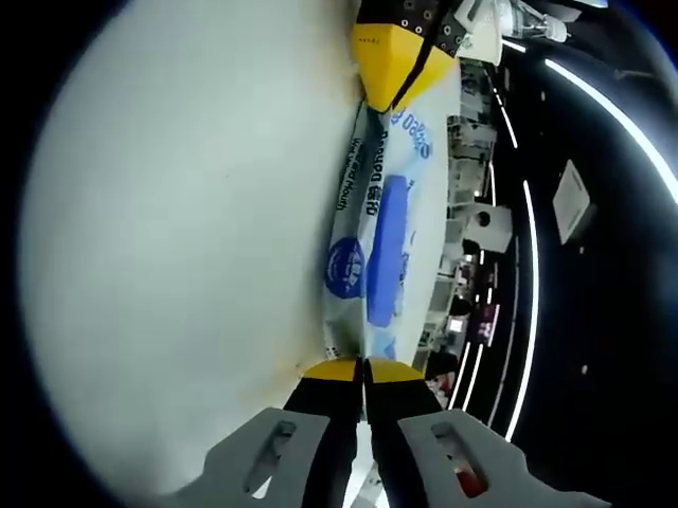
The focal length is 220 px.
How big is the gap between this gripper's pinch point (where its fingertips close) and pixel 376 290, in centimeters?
3.9

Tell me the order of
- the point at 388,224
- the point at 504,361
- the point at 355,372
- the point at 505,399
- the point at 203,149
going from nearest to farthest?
the point at 203,149, the point at 355,372, the point at 388,224, the point at 505,399, the point at 504,361

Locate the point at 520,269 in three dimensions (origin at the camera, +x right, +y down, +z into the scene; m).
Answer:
(3.687, 0.265, 4.237)

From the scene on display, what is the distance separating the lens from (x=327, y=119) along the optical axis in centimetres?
9.4

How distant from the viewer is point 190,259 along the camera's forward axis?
50 mm

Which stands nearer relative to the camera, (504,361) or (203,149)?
(203,149)

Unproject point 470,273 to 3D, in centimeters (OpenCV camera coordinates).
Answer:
(178.0, 25.4, 332.7)

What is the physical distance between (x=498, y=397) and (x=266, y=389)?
544.5 cm

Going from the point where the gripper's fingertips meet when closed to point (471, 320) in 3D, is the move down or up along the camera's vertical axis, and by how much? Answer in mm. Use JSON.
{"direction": "down", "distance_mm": 869}

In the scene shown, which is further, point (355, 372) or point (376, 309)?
point (376, 309)

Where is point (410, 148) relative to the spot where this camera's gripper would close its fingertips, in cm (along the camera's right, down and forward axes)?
(2.8, -14.1, 3.2)

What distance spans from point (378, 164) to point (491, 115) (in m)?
5.96

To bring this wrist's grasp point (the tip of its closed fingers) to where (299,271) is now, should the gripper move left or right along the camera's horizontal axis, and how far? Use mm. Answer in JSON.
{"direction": "left", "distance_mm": 39}

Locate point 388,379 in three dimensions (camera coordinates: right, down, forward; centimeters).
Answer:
(1.2, 5.1, 8.5)

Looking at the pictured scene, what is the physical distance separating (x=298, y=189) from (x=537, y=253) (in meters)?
4.67

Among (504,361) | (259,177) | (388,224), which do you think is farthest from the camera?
(504,361)

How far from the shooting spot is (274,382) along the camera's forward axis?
0.299 feet

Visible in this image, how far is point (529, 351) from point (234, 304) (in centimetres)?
427.9

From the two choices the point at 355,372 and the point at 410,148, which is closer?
the point at 355,372

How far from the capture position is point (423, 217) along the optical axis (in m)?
0.38

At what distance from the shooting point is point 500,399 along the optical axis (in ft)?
11.18

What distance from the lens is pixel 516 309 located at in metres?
4.08

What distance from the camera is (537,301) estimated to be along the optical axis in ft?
9.99

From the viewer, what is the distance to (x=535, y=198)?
355.9 centimetres

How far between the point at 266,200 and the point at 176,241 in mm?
37

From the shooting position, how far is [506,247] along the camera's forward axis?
448.2 centimetres

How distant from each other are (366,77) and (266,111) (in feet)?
0.19
